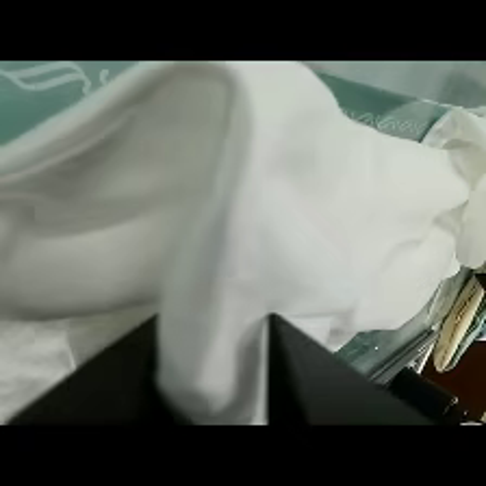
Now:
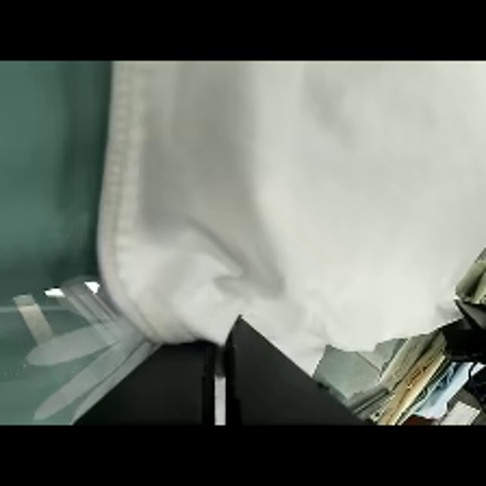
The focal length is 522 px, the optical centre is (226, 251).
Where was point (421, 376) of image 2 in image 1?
[467, 307]
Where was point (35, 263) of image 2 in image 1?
out of view
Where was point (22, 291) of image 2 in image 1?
out of view
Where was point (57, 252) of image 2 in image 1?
out of view
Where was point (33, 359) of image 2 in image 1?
out of view
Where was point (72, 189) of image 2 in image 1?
out of view
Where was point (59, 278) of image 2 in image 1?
out of view
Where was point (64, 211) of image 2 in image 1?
out of view
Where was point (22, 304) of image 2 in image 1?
out of view
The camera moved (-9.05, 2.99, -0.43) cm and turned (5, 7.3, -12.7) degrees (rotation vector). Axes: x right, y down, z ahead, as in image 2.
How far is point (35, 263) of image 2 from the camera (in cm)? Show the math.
In image 1: out of view, so can't triangulate
Estimated depth ≈ 12.4 cm
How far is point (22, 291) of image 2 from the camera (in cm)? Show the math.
In image 1: out of view, so can't triangulate
Estimated depth ≈ 12.7 cm
